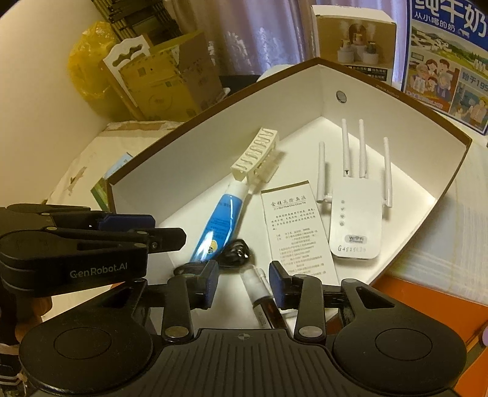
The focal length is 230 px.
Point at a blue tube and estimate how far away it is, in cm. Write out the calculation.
Position in the image: (213, 226)
Edges: (205, 260), (242, 180)
Span in pixels = √((242 - 205)² + (260 - 180)²) = 88 px
Actual span ≈ 11.1 cm
Depth = focal length · actual span / span in pixels = 230 · 11.1 / 88 = 29.0 cm
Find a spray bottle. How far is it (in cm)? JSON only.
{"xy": [259, 293], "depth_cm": 22.6}
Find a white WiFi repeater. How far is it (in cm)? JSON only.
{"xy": [355, 220], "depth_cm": 21.2}
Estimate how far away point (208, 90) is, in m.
1.01
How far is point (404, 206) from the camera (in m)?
0.24
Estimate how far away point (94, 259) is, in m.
0.09
